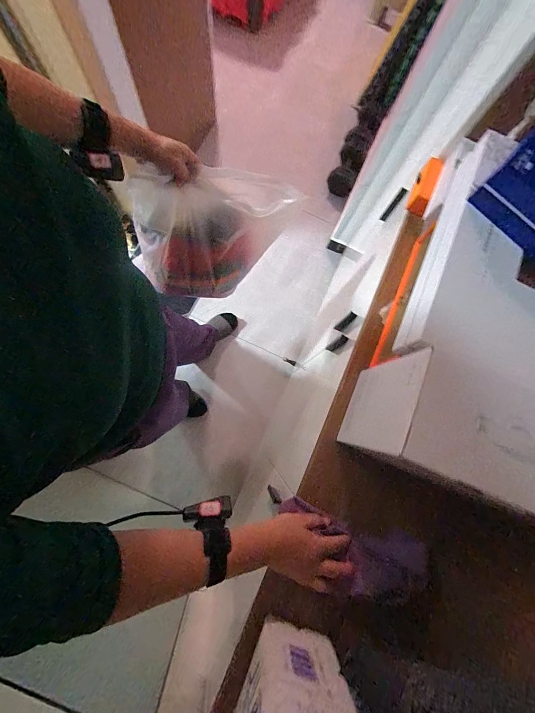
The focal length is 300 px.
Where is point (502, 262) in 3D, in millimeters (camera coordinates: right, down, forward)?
(311, -124, 391)

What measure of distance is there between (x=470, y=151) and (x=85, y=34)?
3.166 ft

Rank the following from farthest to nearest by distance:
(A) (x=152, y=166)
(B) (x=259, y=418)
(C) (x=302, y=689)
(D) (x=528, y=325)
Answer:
1. (B) (x=259, y=418)
2. (A) (x=152, y=166)
3. (D) (x=528, y=325)
4. (C) (x=302, y=689)

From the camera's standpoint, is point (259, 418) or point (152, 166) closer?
point (152, 166)

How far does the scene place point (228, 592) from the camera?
0.689 m

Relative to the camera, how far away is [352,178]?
154.3 cm

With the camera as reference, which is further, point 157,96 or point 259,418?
point 157,96

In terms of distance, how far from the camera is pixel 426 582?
43.6cm

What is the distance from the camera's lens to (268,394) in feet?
4.407

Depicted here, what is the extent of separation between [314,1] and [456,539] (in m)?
2.559

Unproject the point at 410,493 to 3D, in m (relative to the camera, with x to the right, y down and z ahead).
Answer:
(0.244, 0.234, 0.505)

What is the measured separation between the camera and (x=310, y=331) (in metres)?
1.431

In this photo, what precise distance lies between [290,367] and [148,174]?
98.0cm

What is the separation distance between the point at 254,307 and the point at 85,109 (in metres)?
1.046

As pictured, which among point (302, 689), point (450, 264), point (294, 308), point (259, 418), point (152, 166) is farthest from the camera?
point (294, 308)

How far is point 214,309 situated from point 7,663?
1.166 metres

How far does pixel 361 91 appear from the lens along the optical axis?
167.2cm

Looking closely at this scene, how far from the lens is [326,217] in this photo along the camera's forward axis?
1.563 m

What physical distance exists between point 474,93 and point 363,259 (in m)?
0.690

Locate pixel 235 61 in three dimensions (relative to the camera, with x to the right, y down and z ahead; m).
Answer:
(-0.189, -1.720, 1.723)

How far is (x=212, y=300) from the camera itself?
1.401 meters

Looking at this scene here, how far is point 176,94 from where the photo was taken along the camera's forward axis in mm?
1517

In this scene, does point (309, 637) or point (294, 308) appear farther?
point (294, 308)
